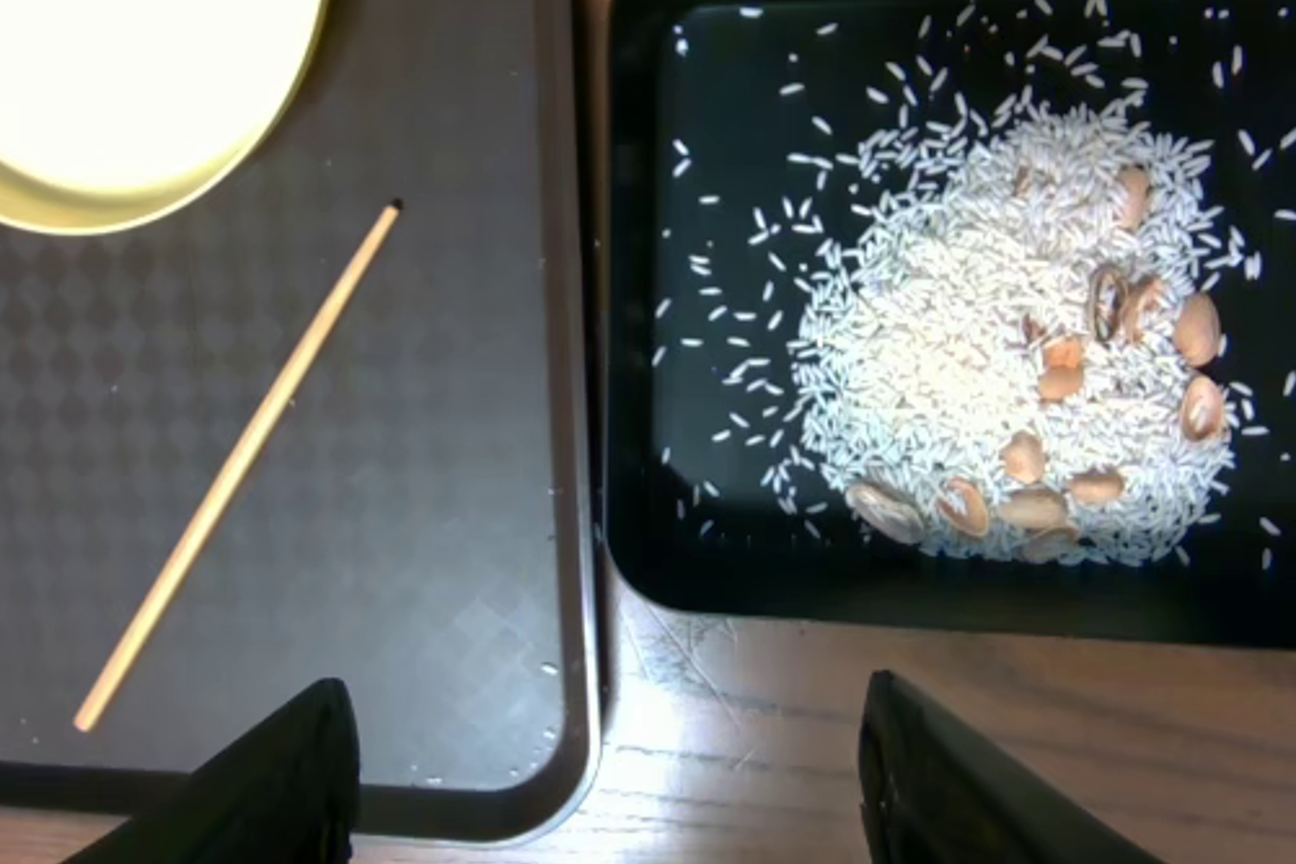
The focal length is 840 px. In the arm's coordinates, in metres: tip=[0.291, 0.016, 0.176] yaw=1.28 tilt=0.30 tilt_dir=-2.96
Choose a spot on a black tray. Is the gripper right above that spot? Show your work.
Black tray: pixel (653, 316)
Going straight down, the gripper lands at: (674, 459)
Error right in the picture: about -0.008 m
Error up in the picture: about 0.046 m
Picture right, in the arm's axes = (cos(yaw), sin(yaw)) = (cos(1.28), sin(1.28)) = (0.287, 0.958)
Picture up, in the arm's axes = (-sin(yaw), cos(yaw)) = (-0.958, 0.287)
Move = error right * picture right + error up * picture up = -0.008 * (0.287, 0.958) + 0.046 * (-0.958, 0.287) = (-0.046, 0.006) m
Goal = tip + move = (0.291, 0.016) + (-0.046, 0.006) = (0.245, 0.022) m
Distance to move = sqrt((-0.046)^2 + 0.006^2) = 0.046 m
Lined up (within 0.02 m)? 0.046 >= 0.02, so no
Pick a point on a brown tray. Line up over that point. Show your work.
Brown tray: pixel (420, 497)
Going straight down, the gripper lands at: (674, 459)
Error right in the picture: about -0.089 m
Error up in the picture: about -0.017 m
Picture right, in the arm's axes = (cos(yaw), sin(yaw)) = (cos(1.28), sin(1.28)) = (0.287, 0.958)
Picture up, in the arm's axes = (-sin(yaw), cos(yaw)) = (-0.958, 0.287)
Move = error right * picture right + error up * picture up = -0.089 * (0.287, 0.958) + (-0.017) * (-0.958, 0.287) = (-0.009, -0.090) m
Goal = tip + move = (0.291, 0.016) + (-0.009, -0.090) = (0.282, -0.074) m
Distance to move = sqrt((-0.009)^2 + (-0.090)^2) = 0.090 m
Lined up before moving (within 0.02 m)? 0.090 >= 0.02, so no
